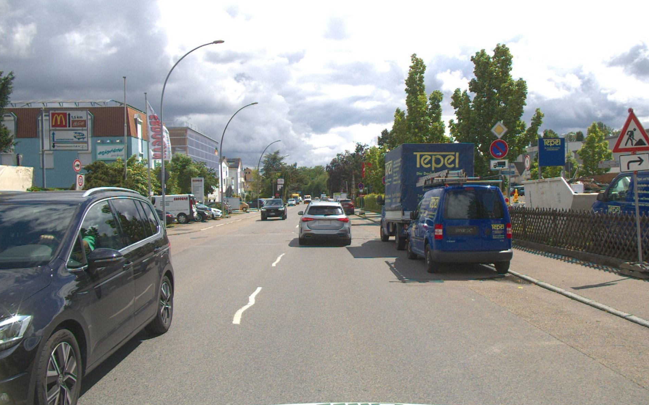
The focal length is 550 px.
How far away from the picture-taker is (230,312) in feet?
25.3

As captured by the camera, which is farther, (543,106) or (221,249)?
(543,106)

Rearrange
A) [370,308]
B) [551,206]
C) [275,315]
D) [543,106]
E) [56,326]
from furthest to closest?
[543,106] → [551,206] → [370,308] → [275,315] → [56,326]

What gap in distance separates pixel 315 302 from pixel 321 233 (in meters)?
9.51

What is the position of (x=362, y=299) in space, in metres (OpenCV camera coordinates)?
(0.60, 1.45, 8.65)

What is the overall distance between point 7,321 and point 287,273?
8.06 metres

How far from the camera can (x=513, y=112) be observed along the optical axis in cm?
2944

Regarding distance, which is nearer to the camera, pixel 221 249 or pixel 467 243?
pixel 467 243

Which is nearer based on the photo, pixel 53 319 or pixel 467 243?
pixel 53 319

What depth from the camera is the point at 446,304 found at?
8154 millimetres

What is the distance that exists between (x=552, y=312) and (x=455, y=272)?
404 cm

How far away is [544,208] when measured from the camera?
17.4 metres

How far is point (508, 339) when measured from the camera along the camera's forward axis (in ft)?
20.0

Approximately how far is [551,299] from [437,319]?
8.24 ft

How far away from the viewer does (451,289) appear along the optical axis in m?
9.40

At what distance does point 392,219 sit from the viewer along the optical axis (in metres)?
18.2

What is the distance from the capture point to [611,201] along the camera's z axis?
13.3 metres

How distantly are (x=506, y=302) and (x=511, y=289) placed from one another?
132 cm

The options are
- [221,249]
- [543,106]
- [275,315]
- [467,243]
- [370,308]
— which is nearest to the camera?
[275,315]

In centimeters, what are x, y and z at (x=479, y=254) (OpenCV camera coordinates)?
(312, 99, 1113)

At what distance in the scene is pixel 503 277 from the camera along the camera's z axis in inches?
436

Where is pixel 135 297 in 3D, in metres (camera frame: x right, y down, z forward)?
(-1.77, 0.85, 5.21)

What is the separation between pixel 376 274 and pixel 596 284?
413 centimetres
